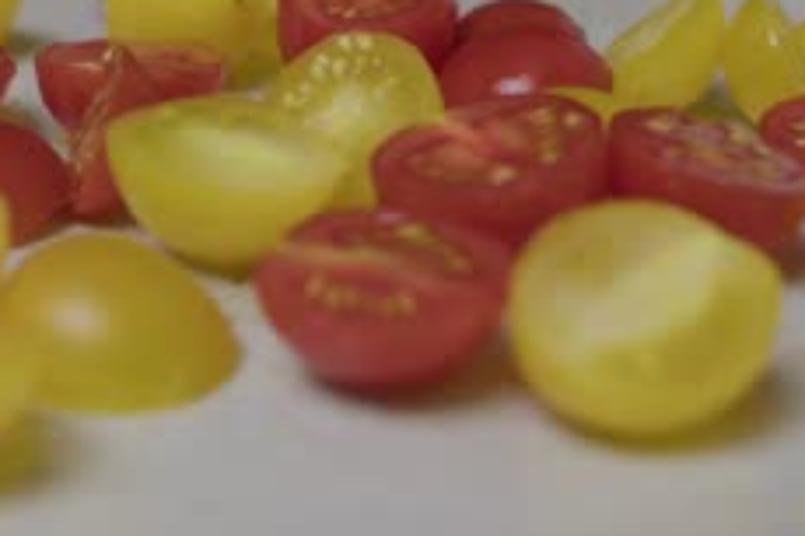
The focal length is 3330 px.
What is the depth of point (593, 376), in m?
0.315
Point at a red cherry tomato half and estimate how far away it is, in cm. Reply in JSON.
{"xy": [383, 296], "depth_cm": 32.4}
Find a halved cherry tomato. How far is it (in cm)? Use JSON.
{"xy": [642, 317], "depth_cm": 31.7}
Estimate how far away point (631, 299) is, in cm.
32.0
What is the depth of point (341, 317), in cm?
32.4
